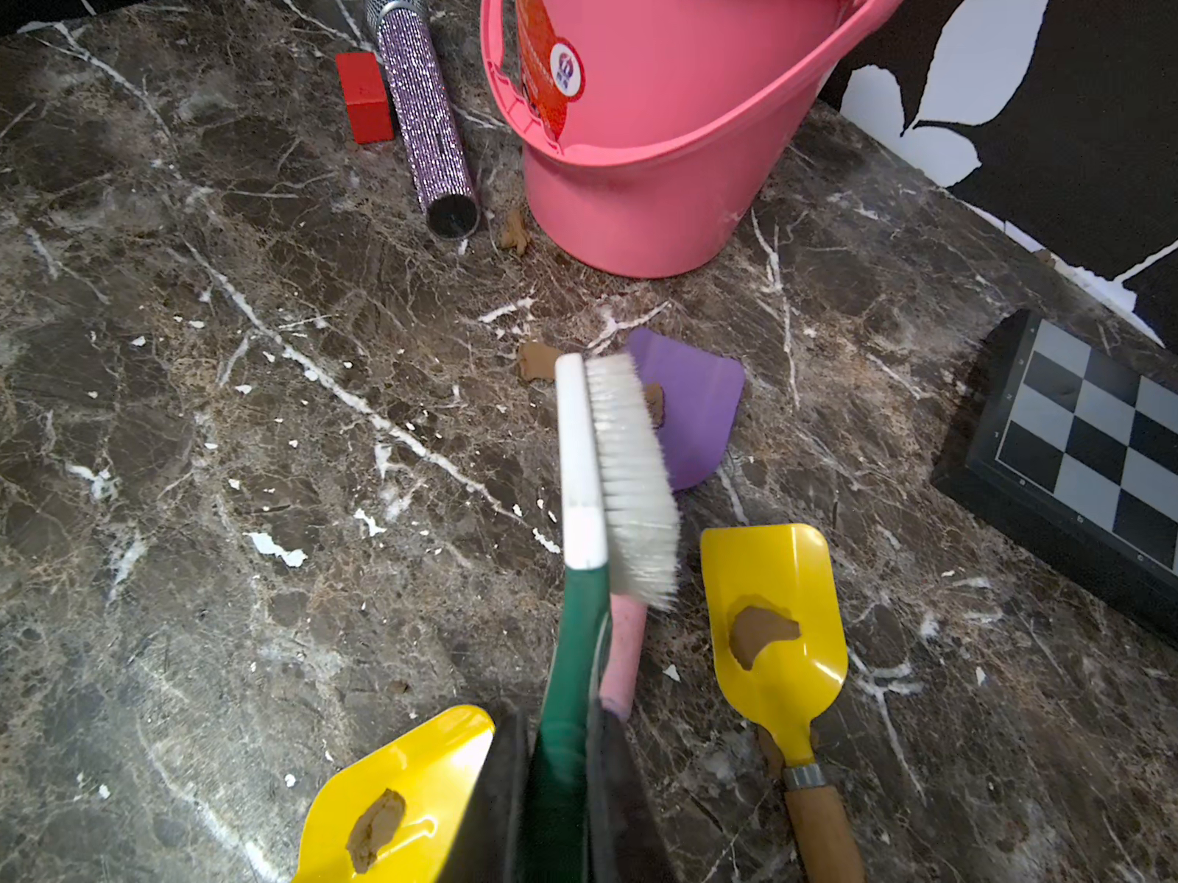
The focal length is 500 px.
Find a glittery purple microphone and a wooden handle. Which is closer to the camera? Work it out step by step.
Glittery purple microphone: at (423, 84), depth ≈ 35.0 cm
Wooden handle: at (831, 856), depth ≈ 19.6 cm
Comparison: 19.6 < 35.0
Closer: wooden handle
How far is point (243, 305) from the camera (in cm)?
30.3
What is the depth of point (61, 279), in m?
0.298
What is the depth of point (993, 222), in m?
0.443
